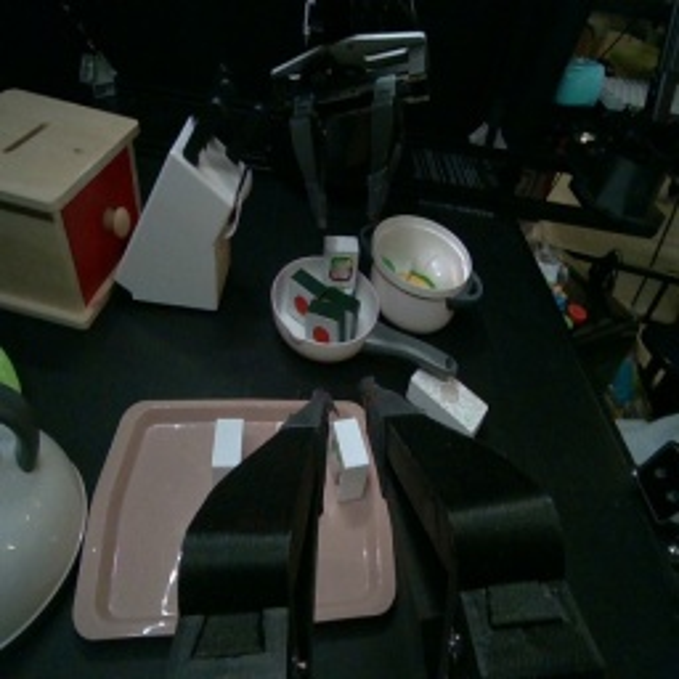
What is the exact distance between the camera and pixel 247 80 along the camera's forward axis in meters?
0.775

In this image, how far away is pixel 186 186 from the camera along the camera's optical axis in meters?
0.410

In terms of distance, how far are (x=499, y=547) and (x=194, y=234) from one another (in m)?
0.429

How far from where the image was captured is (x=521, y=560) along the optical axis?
2.25 inches

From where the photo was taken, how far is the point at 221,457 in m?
0.332

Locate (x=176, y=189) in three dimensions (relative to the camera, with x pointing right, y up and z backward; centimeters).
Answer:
(-16.4, 11.4, -41.2)

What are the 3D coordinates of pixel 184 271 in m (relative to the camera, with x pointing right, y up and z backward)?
(-0.172, 0.058, -0.456)

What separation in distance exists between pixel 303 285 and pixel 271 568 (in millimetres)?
436

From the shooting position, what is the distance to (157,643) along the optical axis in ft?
0.921

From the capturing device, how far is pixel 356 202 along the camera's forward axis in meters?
0.678

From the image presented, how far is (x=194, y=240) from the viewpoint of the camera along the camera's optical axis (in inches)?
17.22

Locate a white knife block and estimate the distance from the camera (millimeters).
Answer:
[181,218], 426 millimeters

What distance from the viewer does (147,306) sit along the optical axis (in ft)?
1.566

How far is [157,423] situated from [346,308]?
213 mm

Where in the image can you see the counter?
(529, 372)
